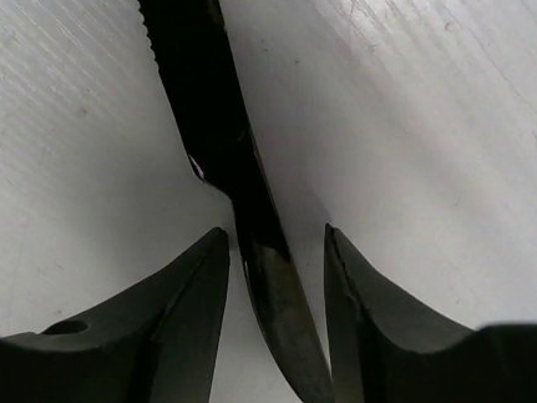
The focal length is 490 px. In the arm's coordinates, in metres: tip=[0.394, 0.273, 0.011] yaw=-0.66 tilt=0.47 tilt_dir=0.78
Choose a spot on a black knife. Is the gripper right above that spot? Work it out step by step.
Black knife: pixel (196, 64)
Spot straight below the gripper: (274, 237)
Error right in the image ≈ -0.019 m
Error up in the image ≈ 0.054 m
Image right, in the arm's axes = (cos(yaw), sin(yaw)) = (cos(-0.66), sin(-0.66)) = (0.790, -0.613)
Image up, in the arm's axes = (-sin(yaw), cos(yaw)) = (0.613, 0.790)
Move = error right × image right + error up × image up = -0.019 × (0.790, -0.613) + 0.054 × (0.613, 0.790) = (0.018, 0.054) m
Target = tip + move = (0.394, 0.273) + (0.018, 0.054) = (0.412, 0.327) m
Distance to move = √(0.018² + 0.054²) = 0.057 m
Lined up (within 0.02 m)? 0.057 ≥ 0.02, so no
